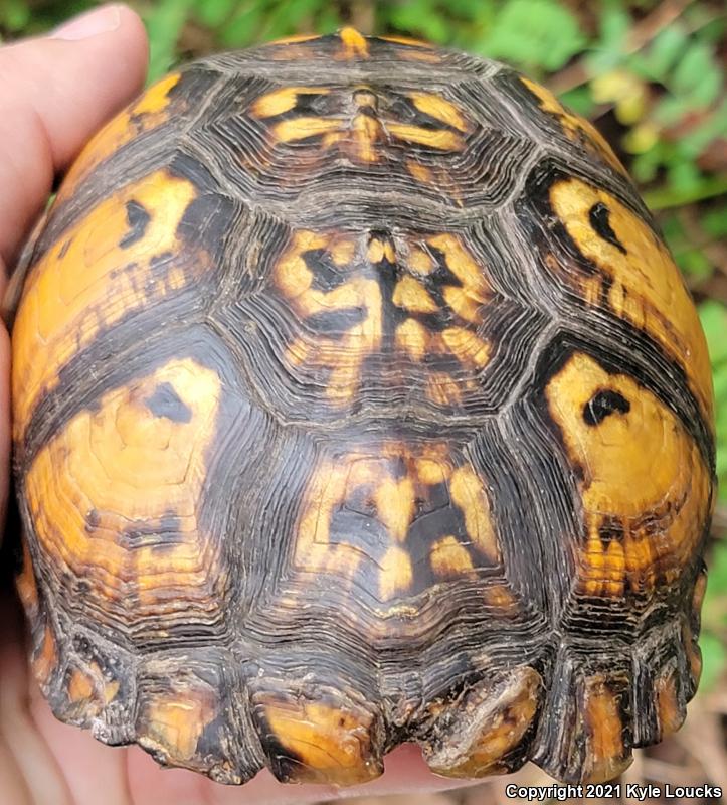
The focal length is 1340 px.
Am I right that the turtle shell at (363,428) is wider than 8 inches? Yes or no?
no
